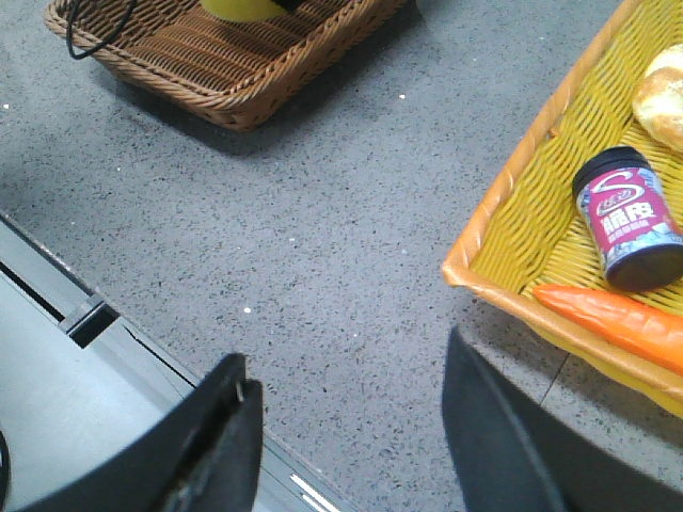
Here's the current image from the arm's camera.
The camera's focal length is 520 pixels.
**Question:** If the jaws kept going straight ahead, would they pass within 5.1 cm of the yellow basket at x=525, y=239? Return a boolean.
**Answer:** false

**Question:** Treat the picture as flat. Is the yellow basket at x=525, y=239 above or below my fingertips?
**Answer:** above

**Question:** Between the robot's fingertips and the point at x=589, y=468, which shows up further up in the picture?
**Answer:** the robot's fingertips

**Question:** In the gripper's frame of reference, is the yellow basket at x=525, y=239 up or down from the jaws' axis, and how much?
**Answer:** down: 3.9 cm

